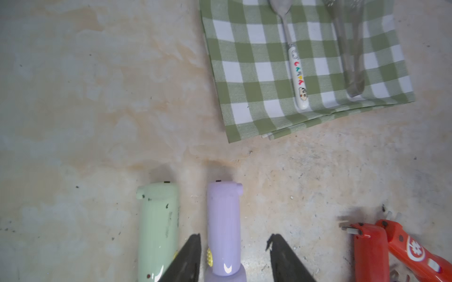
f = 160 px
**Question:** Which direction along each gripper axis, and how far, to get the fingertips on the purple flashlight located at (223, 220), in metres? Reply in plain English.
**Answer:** The fingertips will meet the purple flashlight located at (223, 220) after a gripper-frame move of 0.008 metres to the left, 0.047 metres down and 0.053 metres forward.

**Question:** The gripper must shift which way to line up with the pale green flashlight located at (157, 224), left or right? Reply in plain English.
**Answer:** From the hand's current position, the pale green flashlight located at (157, 224) is to the left.

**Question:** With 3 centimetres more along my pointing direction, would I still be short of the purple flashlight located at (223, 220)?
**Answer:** yes

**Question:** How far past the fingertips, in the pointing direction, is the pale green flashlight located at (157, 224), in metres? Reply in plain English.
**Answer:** The remaining forward travel before the fingers are even with the pale green flashlight located at (157, 224) is 0.041 metres.

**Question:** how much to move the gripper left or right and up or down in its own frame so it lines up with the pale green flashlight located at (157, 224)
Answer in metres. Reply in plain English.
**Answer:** The sideways and vertical offset from the gripper's axis to the pale green flashlight located at (157, 224) is 0.070 metres to the left and 0.039 metres down.

